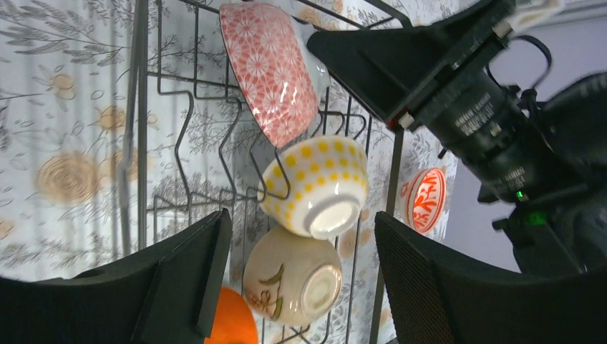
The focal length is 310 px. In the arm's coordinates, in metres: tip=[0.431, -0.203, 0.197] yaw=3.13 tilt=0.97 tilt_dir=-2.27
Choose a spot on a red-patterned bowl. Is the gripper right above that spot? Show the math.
Red-patterned bowl: pixel (260, 34)
Going straight down, the gripper lands at: (166, 168)
Error right in the image ≈ 0.026 m
Error up in the image ≈ 0.099 m
Image right, in the arm's axes = (cos(yaw), sin(yaw)) = (cos(3.13), sin(3.13)) = (-1.000, 0.012)
Image up, in the arm's axes = (-sin(yaw), cos(yaw)) = (-0.012, -1.000)
Move = error right × image right + error up × image up = 0.026 × (-1.000, 0.012) + 0.099 × (-0.012, -1.000) = (-0.027, -0.099) m
Goal = tip + move = (0.431, -0.203) + (-0.027, -0.099) = (0.404, -0.302) m
Distance to move = √((-0.027)² + (-0.099)²) = 0.103 m
Lined up (within 0.02 m)? 0.103 ≥ 0.02, so no
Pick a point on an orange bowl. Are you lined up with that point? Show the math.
Orange bowl: pixel (235, 327)
Going straight down, the gripper lands at: (166, 168)
Error right in the image ≈ 0.023 m
Error up in the image ≈ -0.134 m
Image right, in the arm's axes = (cos(yaw), sin(yaw)) = (cos(3.13), sin(3.13)) = (-1.000, 0.012)
Image up, in the arm's axes = (-sin(yaw), cos(yaw)) = (-0.012, -1.000)
Move = error right × image right + error up × image up = 0.023 × (-1.000, 0.012) + (-0.134) × (-0.012, -1.000) = (-0.021, 0.134) m
Goal = tip + move = (0.431, -0.203) + (-0.021, 0.134) = (0.410, -0.069) m
Distance to move = √((-0.021)² + 0.134²) = 0.136 m
Lined up (within 0.02 m)? 0.136 ≥ 0.02, so no
